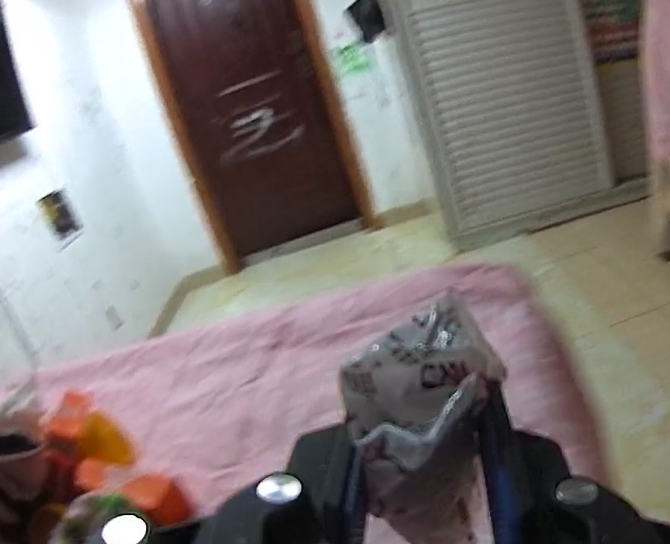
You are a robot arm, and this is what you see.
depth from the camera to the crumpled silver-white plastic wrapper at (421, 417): 104 mm.
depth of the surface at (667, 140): 1317 mm.
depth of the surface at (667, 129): 1298 mm.
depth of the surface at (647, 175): 2009 mm.
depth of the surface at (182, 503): 245 mm.
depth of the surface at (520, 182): 2023 mm.
